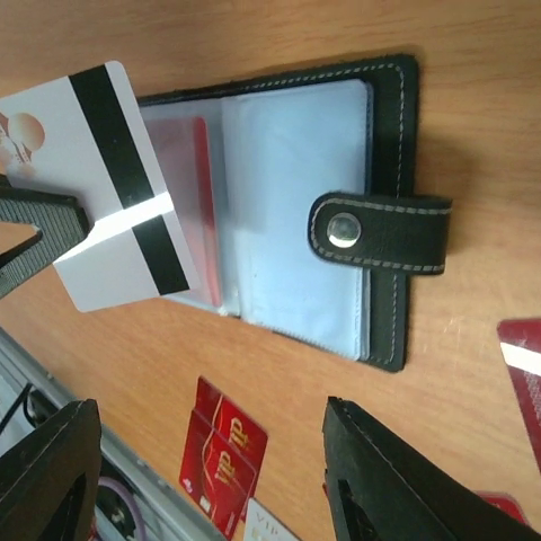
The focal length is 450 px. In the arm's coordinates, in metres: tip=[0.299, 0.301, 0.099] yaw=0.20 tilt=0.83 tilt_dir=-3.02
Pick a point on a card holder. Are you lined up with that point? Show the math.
Card holder: pixel (310, 241)
Spot straight below the gripper: (395, 304)
Gap right in the image: about -0.019 m
Gap up in the image: about 0.022 m
Image right, in the arm's axes = (cos(yaw), sin(yaw)) = (cos(0.20), sin(0.20)) = (0.980, 0.199)
Image up, in the arm's axes = (-sin(yaw), cos(yaw)) = (-0.199, 0.980)
Move = gap right * image right + gap up * image up = -0.019 * (0.980, 0.199) + 0.022 * (-0.199, 0.980) = (-0.023, 0.018) m
Goal = tip + move = (0.299, 0.301) + (-0.023, 0.018) = (0.276, 0.319) m
Length of the move = sqrt((-0.023)^2 + 0.018^2) = 0.029 m
Lined up (within 0.02 m)? 0.029 >= 0.02, so no
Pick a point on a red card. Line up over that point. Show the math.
Red card: pixel (218, 478)
Spot straight below the gripper: (395, 304)
Gap right in the image: about -0.093 m
Gap up in the image: about -0.160 m
Image right, in the arm's axes = (cos(yaw), sin(yaw)) = (cos(0.20), sin(0.20)) = (0.980, 0.199)
Image up, in the arm's axes = (-sin(yaw), cos(yaw)) = (-0.199, 0.980)
Move = gap right * image right + gap up * image up = -0.093 * (0.980, 0.199) + (-0.160) * (-0.199, 0.980) = (-0.059, -0.175) m
Goal = tip + move = (0.299, 0.301) + (-0.059, -0.175) = (0.240, 0.126) m
Length of the move = sqrt((-0.059)^2 + (-0.175)^2) = 0.185 m
Lined up before the move (within 0.02 m)? 0.185 >= 0.02, so no
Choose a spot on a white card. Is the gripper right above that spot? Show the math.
White card: pixel (260, 519)
Spot straight below the gripper: (395, 304)
Gap right in the image: about -0.058 m
Gap up in the image: about -0.164 m
Image right, in the arm's axes = (cos(yaw), sin(yaw)) = (cos(0.20), sin(0.20)) = (0.980, 0.199)
Image up, in the arm's axes = (-sin(yaw), cos(yaw)) = (-0.199, 0.980)
Move = gap right * image right + gap up * image up = -0.058 * (0.980, 0.199) + (-0.164) * (-0.199, 0.980) = (-0.024, -0.172) m
Goal = tip + move = (0.299, 0.301) + (-0.024, -0.172) = (0.275, 0.129) m
Length of the move = sqrt((-0.024)^2 + (-0.172)^2) = 0.174 m
Lined up (within 0.02 m)? 0.174 >= 0.02, so no
